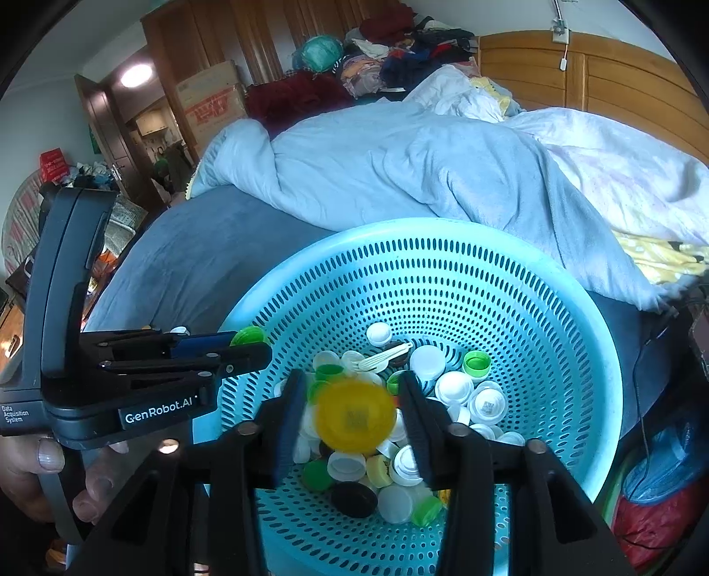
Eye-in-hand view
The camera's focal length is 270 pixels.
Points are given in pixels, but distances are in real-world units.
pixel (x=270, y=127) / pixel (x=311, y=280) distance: 139.9cm
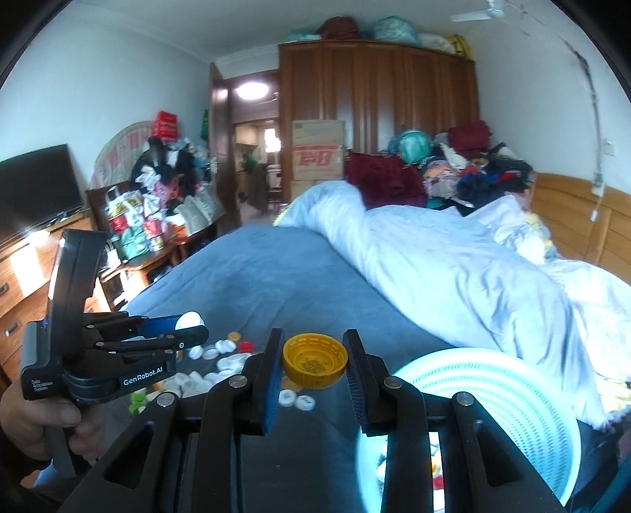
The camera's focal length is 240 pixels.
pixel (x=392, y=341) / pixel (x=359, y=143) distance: 193.4cm
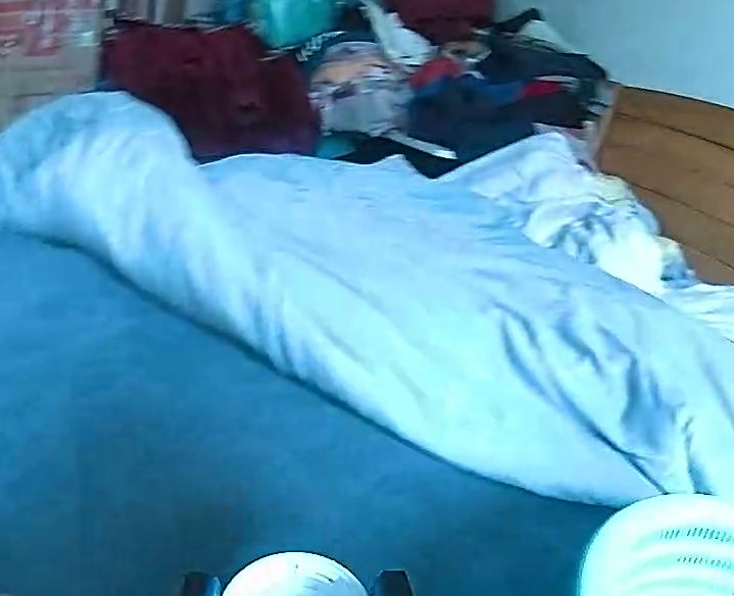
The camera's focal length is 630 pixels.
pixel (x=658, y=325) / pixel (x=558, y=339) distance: 16.0cm
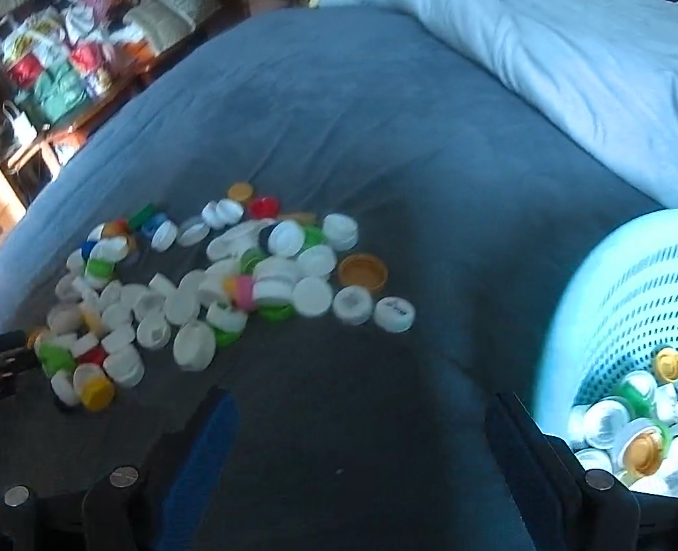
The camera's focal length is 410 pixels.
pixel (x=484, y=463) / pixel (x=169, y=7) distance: 196.3cm
